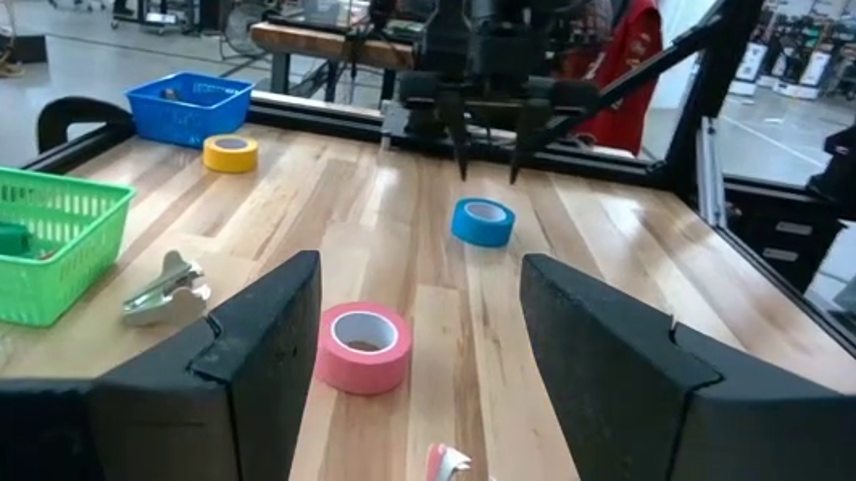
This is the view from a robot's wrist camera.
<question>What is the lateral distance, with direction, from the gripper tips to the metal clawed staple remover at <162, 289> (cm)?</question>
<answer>16.0 centimetres left</answer>
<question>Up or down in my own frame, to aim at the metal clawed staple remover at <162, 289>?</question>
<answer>Down</answer>
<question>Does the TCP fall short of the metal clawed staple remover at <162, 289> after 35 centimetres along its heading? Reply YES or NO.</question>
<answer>NO</answer>
